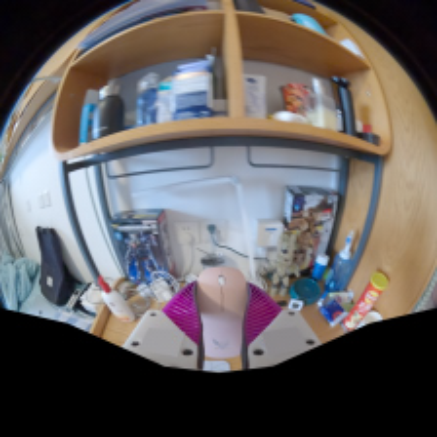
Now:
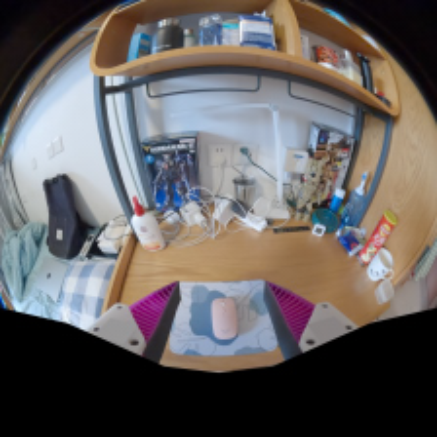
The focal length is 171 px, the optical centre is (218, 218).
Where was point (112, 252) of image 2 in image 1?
[93, 312]
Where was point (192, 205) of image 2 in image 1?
[160, 284]
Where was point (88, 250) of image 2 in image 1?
[74, 303]
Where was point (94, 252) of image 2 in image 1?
[79, 307]
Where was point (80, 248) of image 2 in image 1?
[68, 299]
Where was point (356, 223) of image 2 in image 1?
[342, 287]
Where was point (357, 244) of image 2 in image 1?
[342, 312]
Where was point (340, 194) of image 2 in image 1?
[322, 260]
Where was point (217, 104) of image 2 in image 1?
[180, 179]
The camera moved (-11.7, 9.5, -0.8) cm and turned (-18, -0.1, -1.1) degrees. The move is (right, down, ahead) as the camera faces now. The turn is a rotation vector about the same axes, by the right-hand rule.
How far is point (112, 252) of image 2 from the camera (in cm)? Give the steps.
Match in image 1: (93, 312)
Lens distortion: too large to triangulate
Depth by eye ≈ 64.4 cm
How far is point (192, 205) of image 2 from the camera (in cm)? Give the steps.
Match in image 1: (160, 284)
Lens distortion: too large to triangulate
Depth by eye ≈ 62.7 cm
